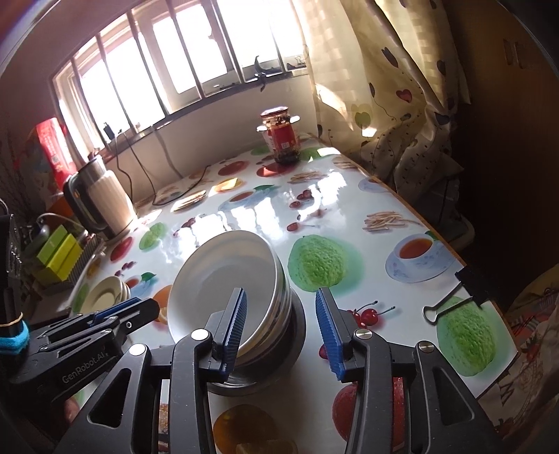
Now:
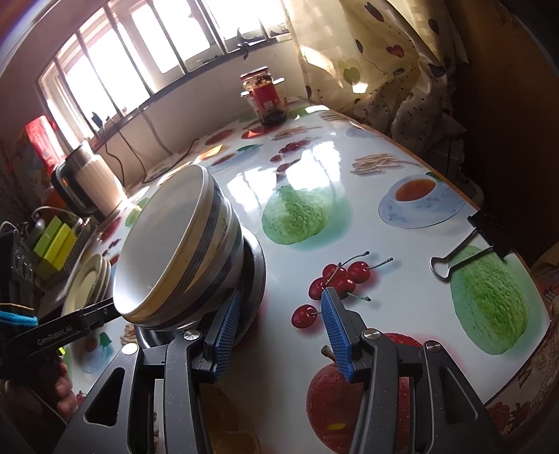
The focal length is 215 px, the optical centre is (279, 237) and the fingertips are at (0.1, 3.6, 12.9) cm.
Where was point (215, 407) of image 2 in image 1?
[256, 424]
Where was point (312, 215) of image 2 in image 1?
[332, 268]
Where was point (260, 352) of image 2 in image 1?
[294, 380]
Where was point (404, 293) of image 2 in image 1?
[402, 333]
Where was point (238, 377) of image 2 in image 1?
[277, 399]
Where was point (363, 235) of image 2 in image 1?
[373, 288]
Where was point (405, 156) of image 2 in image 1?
[409, 214]
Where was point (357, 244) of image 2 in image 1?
[369, 295]
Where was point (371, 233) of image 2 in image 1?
[380, 286]
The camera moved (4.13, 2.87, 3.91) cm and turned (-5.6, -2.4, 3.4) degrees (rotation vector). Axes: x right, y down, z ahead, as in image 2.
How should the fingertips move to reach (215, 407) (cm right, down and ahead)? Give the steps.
In image 1: (256, 424)
Lens distortion: too large to triangulate
Depth by eye ≈ 11.4 cm
Right of the camera ≈ -4.6 cm
Down from the camera ≈ 12.3 cm
Offset = (right, down, depth) - fingertips = (-4.6, 12.3, 11.4) - (0.1, 3.6, 12.9) = (-4.7, 8.7, -1.5) cm
Between the fingers? no
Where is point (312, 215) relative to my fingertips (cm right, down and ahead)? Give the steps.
In image 1: (332, 268)
Lens distortion: small
With the camera's turn undone = (332, 268) rotated by (5.6, 2.4, -3.4) degrees = (342, 244)
Shift in x = 342 - 312 = 30 px
Pixels from centre = 342 - 279 = 63 px
Depth = (focal length · move right - pixels from centre · move ahead) / shift = (215 · 4.13 - 63 · 3.91) / 30 = (887.95 - 246.33) / 30 = 641.62 / 30 = 21.4 cm
Right of the camera = (x - centre x) · depth / focal length = (312 - 279) · 21.4 / 215 = 3.3 cm
Down from the camera = (y - centre y) · depth / focal length = (215 - 237) · 21.4 / 215 = -2.2 cm
Offset = (right, down, depth) - fingertips = (3.3, -2.2, 21.4) - (0.1, 3.6, 12.9) = (3.2, -5.8, 8.5) cm
Between the fingers? no
